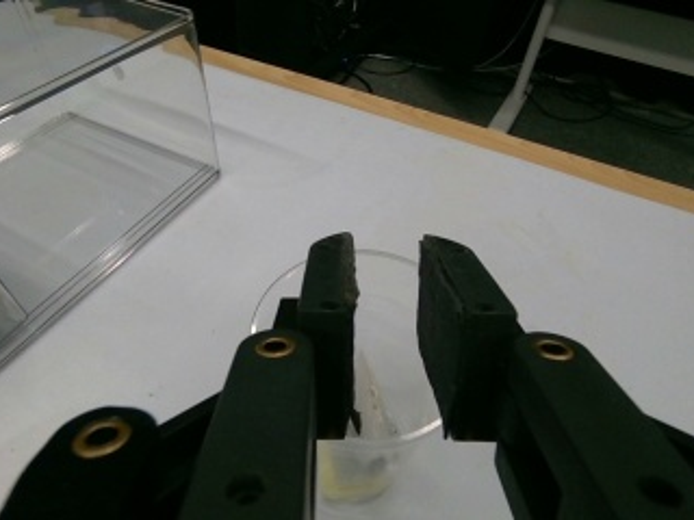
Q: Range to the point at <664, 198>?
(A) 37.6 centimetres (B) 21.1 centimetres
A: A
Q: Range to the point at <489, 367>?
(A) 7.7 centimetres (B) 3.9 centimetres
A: A
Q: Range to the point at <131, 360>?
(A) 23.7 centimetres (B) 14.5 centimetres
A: A
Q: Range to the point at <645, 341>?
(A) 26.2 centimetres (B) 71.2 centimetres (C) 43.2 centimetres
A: A
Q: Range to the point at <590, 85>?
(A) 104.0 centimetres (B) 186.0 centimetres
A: B
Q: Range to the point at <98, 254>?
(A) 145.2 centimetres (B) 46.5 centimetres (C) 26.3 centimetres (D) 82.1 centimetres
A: C
